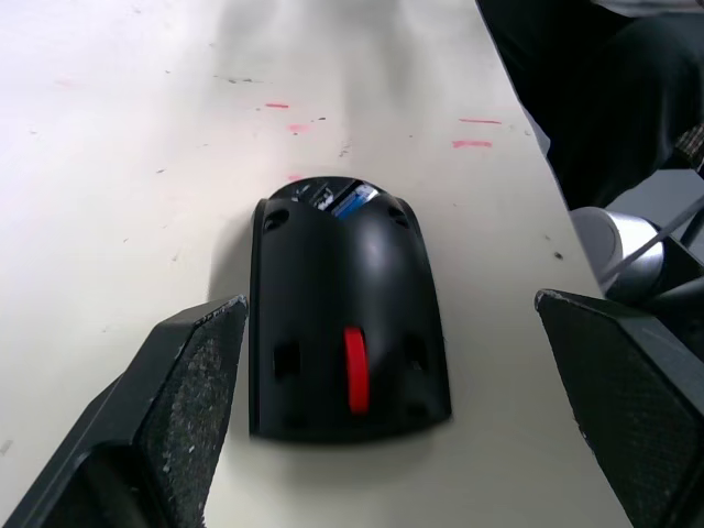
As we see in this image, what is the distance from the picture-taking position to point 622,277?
1.088 feet

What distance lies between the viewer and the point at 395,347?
0.406 ft

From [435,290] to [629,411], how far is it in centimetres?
9.2

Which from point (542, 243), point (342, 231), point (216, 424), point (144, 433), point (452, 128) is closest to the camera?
point (144, 433)

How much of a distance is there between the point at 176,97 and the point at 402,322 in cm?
17.3

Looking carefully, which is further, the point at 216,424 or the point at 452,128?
the point at 452,128

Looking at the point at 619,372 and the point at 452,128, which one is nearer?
the point at 619,372

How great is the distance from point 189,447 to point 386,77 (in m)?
0.231

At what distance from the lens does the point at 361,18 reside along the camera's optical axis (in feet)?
0.950

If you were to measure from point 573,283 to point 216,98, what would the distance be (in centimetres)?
19.2

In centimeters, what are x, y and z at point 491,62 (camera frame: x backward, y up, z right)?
(-27.0, 12.8, 8.7)

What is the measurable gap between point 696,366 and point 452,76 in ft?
0.754

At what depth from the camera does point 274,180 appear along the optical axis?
0.191 meters

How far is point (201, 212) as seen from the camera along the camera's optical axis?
0.575 feet

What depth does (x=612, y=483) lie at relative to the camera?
75 mm

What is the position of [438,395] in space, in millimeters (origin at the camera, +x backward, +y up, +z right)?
(-124, -38, 25)

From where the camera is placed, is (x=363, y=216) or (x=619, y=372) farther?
(x=363, y=216)

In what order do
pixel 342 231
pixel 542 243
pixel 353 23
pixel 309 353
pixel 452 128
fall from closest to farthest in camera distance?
pixel 309 353 → pixel 342 231 → pixel 542 243 → pixel 452 128 → pixel 353 23

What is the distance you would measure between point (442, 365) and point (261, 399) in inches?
2.18

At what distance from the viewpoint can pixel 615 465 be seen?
0.074 metres

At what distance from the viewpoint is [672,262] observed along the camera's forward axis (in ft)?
1.059

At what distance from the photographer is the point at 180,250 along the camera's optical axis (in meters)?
0.163

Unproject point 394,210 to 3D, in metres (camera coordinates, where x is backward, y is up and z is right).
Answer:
(-0.159, 0.020, 0.015)
